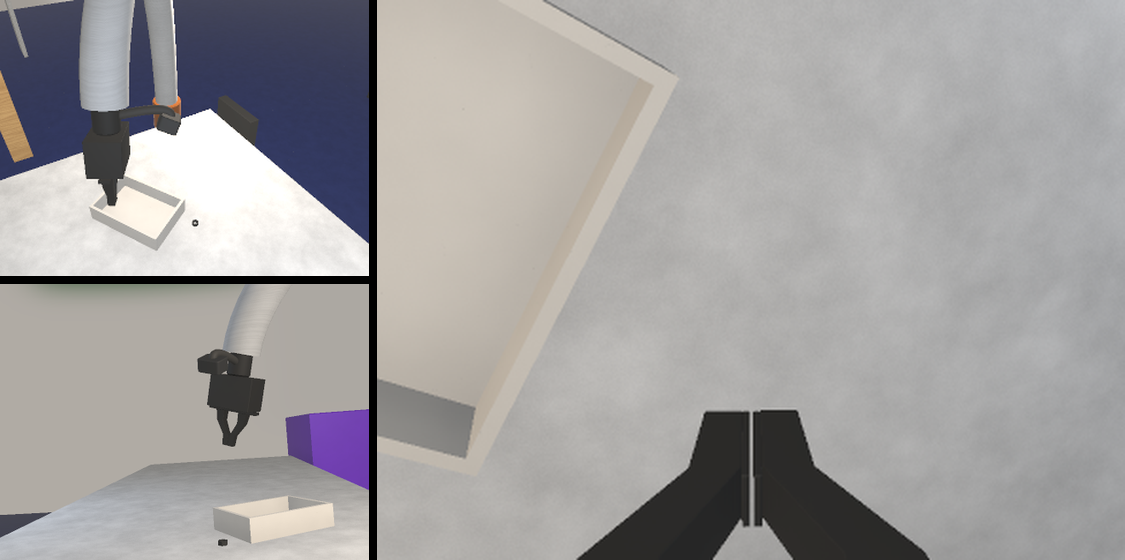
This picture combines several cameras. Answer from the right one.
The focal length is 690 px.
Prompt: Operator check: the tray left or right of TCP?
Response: Left.

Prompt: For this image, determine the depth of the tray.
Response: 24.4 cm.

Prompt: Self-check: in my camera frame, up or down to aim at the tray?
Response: Up.

